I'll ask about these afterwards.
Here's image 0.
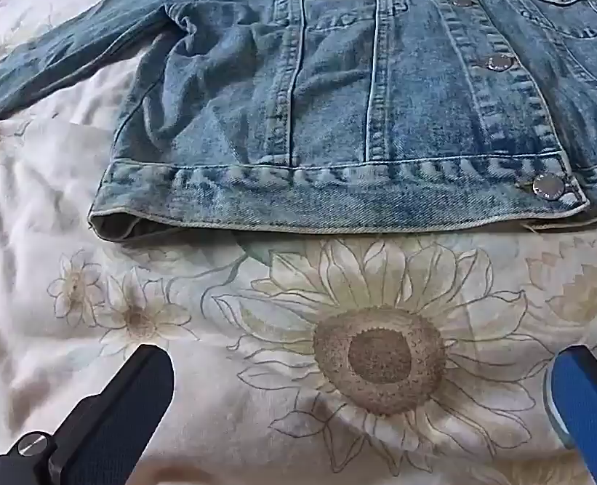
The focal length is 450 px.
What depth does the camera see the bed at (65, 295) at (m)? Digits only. 0.219
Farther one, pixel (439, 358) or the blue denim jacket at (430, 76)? blue denim jacket at (430, 76)
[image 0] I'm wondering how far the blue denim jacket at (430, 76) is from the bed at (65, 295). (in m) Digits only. 0.256
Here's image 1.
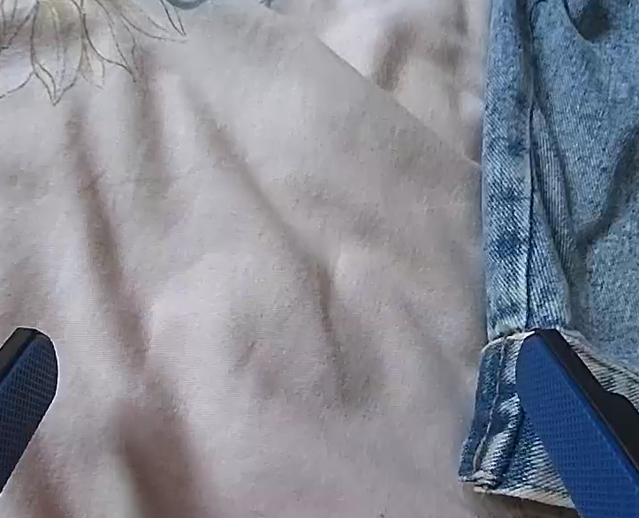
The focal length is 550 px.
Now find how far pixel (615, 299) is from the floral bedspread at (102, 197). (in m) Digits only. 0.161
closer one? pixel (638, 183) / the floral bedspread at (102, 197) floral bedspread at (102, 197)
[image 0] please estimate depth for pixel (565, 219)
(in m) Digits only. 0.193
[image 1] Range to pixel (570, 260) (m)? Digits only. 0.158
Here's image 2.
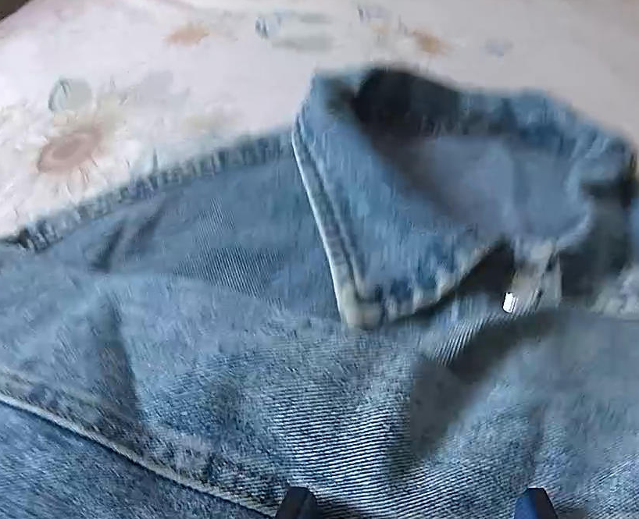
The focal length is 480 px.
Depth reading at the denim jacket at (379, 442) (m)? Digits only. 0.116
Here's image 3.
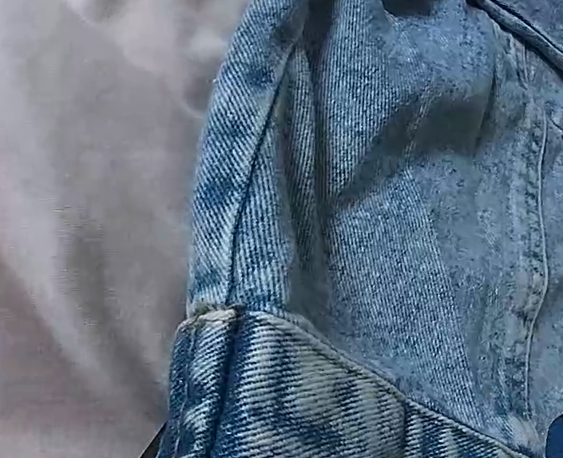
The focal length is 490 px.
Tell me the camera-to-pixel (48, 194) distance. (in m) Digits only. 0.101
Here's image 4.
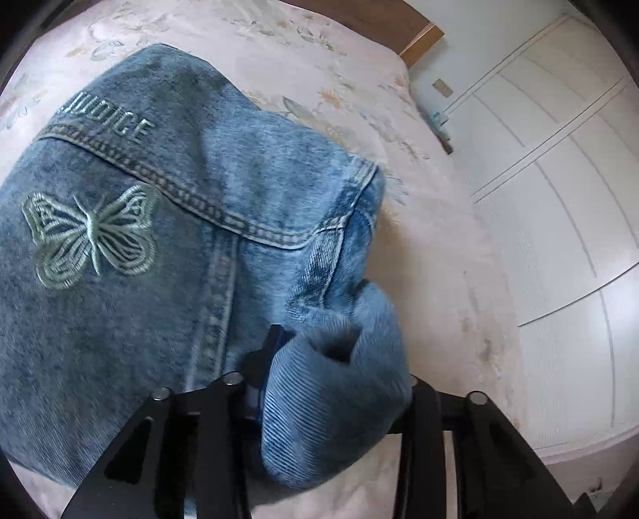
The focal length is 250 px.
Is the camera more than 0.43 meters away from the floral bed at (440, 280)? No
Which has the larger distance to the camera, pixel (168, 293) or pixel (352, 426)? pixel (168, 293)
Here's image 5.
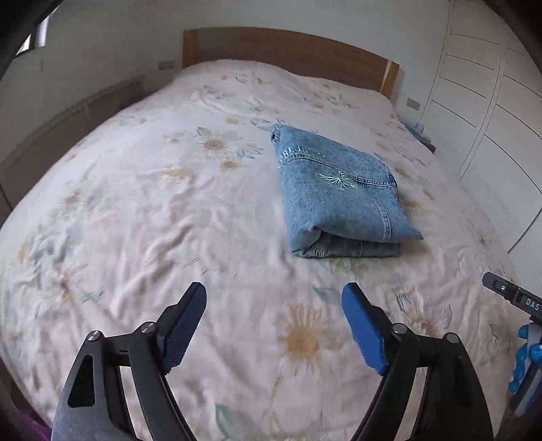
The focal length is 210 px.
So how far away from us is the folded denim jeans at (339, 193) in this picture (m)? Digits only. 0.316
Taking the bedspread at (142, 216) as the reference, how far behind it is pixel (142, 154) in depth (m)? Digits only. 0.128
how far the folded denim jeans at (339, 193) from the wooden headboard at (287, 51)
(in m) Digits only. 1.619
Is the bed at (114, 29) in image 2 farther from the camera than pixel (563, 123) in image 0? Yes
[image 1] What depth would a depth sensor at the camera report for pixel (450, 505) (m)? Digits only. 0.126
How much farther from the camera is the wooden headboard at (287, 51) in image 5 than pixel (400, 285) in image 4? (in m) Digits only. 0.985
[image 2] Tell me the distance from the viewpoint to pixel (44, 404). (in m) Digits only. 0.130
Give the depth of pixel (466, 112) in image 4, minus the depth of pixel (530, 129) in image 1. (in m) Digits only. 1.127
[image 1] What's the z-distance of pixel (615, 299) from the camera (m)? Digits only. 0.159
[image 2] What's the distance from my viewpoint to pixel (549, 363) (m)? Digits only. 0.144
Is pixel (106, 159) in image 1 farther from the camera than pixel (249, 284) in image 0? No
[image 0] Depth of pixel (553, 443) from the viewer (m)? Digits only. 0.141
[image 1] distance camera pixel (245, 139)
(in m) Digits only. 0.156
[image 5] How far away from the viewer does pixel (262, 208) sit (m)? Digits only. 0.367
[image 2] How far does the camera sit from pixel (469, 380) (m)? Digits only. 0.140
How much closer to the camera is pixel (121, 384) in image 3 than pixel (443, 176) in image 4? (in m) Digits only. 0.357
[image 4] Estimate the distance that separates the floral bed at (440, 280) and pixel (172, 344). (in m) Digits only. 0.271
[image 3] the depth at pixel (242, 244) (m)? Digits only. 0.097
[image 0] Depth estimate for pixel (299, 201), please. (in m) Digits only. 0.221
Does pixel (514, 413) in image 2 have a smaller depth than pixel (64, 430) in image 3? No
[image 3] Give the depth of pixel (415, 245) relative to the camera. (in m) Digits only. 0.138
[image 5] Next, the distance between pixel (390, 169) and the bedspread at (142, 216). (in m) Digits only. 0.675
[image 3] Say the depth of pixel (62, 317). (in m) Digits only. 0.095
